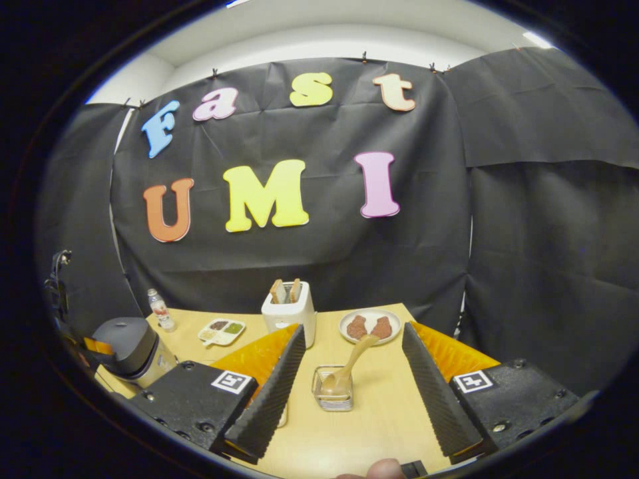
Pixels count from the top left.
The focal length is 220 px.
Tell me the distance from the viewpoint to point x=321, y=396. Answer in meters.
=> Approximately 0.304 m
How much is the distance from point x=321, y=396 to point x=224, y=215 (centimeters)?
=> Approximately 83.3 cm
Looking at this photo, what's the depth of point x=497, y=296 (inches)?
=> Approximately 26.2 in
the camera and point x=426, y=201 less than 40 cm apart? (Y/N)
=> N
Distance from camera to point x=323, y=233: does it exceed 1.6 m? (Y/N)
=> N
